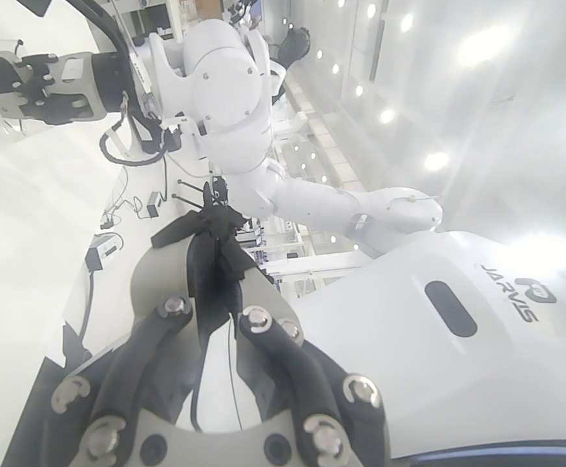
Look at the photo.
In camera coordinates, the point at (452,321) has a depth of 0.355 m.
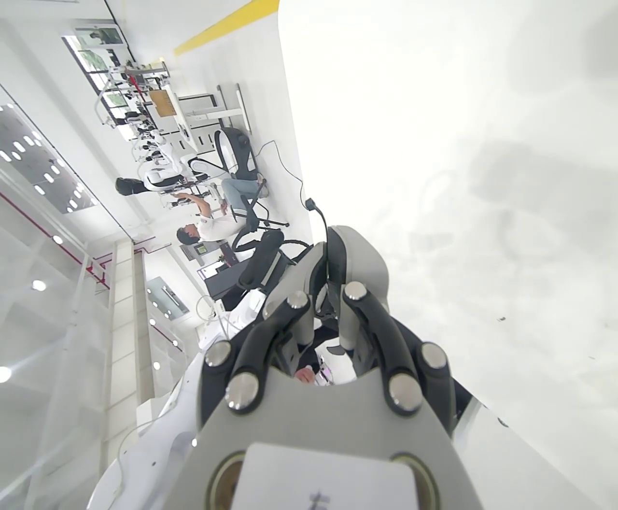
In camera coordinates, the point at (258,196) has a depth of 2.705 m.
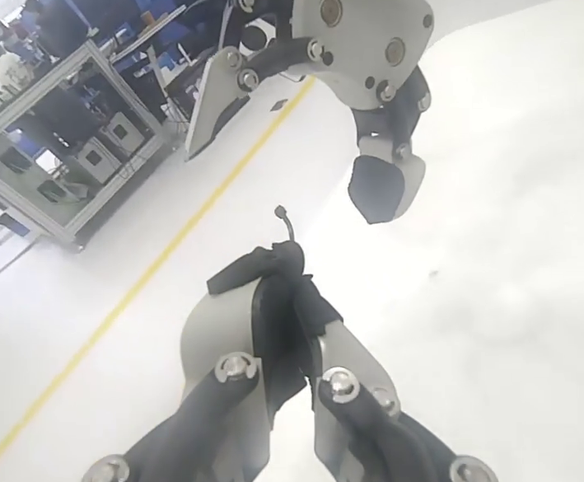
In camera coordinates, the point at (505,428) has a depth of 0.225 m.
